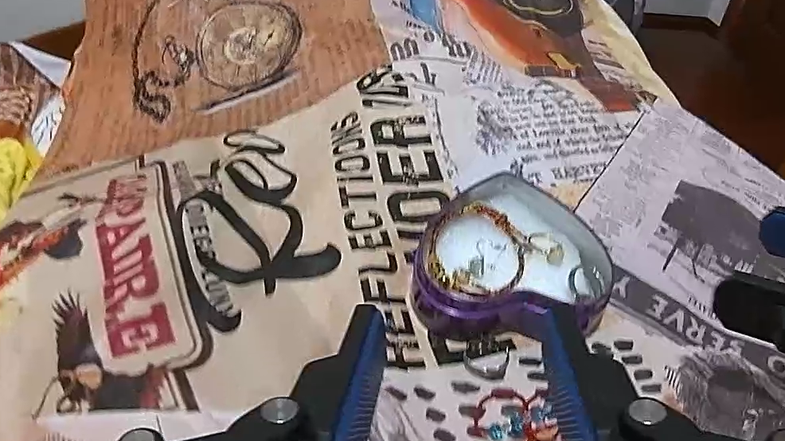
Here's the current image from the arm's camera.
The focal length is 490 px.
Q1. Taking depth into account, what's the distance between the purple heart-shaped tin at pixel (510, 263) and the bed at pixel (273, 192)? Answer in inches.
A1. 6.8 inches

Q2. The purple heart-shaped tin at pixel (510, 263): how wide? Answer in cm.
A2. 10.2 centimetres

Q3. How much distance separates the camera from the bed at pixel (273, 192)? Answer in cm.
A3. 31.9 centimetres

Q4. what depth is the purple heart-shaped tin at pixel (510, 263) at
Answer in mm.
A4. 251 millimetres

